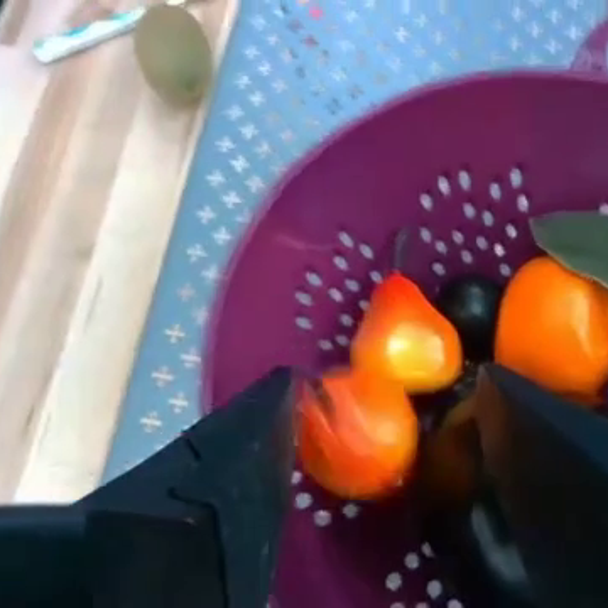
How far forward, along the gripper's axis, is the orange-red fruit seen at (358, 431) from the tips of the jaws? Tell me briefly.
Around 0.010 metres to go.
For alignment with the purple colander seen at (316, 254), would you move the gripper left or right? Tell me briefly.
Left for the purple colander seen at (316, 254).
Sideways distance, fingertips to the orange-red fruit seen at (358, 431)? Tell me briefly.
Maybe 0.008 metres left.
